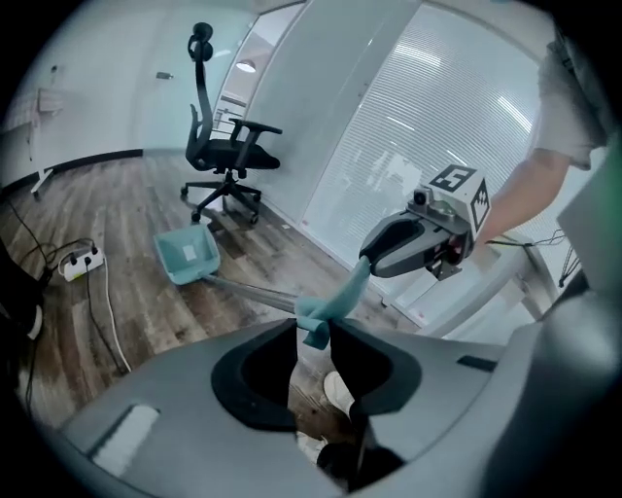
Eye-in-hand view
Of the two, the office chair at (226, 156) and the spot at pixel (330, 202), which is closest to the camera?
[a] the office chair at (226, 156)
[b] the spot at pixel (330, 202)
[a] the office chair at (226, 156)
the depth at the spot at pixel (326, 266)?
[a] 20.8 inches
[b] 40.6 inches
[b] 40.6 inches
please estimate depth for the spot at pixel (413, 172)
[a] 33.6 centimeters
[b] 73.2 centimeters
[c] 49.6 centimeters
[b] 73.2 centimeters
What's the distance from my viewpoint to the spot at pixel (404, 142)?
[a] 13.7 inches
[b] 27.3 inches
[b] 27.3 inches
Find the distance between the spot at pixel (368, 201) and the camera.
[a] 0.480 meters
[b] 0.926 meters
[b] 0.926 meters
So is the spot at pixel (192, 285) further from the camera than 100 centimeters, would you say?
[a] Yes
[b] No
[b] No
